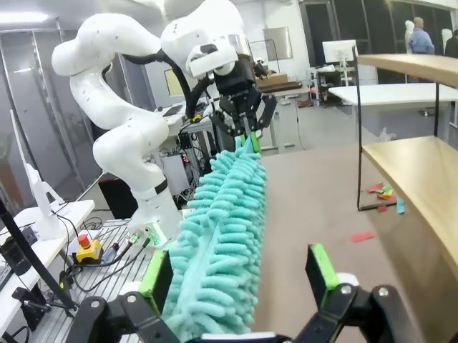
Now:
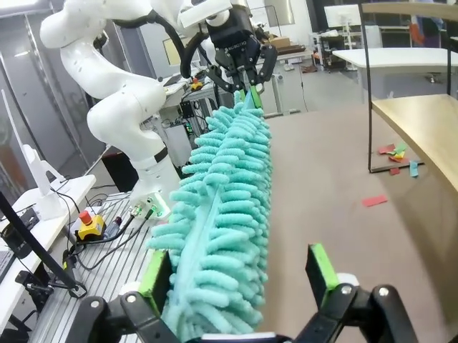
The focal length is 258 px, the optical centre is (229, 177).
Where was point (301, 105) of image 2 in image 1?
[296, 140]
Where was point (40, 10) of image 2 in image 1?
[47, 29]
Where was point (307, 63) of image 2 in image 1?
[303, 97]
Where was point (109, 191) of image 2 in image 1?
[104, 215]
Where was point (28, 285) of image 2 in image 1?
[25, 302]
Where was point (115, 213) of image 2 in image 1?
[112, 239]
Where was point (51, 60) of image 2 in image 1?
[54, 79]
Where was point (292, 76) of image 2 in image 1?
[288, 111]
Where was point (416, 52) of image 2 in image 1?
[411, 88]
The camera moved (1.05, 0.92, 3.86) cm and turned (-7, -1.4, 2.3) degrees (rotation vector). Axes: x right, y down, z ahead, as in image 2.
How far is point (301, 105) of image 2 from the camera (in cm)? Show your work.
Same point in image 1: (296, 140)
Lens distortion: small
Without the rotation = (296, 140) rotated by (7, 1.4, -2.3) degrees = (302, 104)
Shift in x = 302 - 301 = 1 px, too small to triangulate
Estimated depth ~ 316.7 cm
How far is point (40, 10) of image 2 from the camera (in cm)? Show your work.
Same point in image 1: (47, 29)
Lens distortion: too large to triangulate
Estimated depth ~ 222.7 cm
